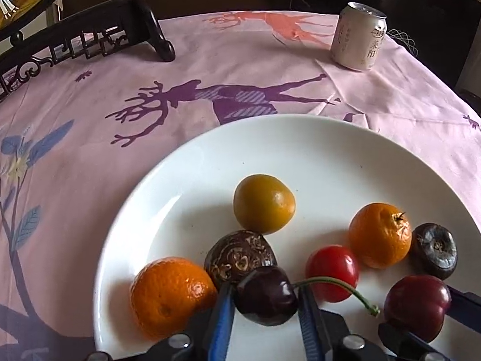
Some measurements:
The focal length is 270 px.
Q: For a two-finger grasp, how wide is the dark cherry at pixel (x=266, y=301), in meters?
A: 0.025 meters.
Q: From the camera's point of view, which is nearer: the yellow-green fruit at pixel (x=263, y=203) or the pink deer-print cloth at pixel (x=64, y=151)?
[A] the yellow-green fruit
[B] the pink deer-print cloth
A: [A] the yellow-green fruit
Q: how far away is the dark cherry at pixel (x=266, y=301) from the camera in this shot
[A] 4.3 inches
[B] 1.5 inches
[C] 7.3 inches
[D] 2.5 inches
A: [A] 4.3 inches
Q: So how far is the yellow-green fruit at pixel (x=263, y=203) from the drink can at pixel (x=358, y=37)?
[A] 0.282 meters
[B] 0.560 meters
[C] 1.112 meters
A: [A] 0.282 meters
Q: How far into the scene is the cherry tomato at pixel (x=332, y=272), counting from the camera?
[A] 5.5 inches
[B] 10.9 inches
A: [A] 5.5 inches
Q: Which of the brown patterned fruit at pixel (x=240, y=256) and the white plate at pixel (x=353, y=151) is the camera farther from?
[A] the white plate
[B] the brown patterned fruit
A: [A] the white plate
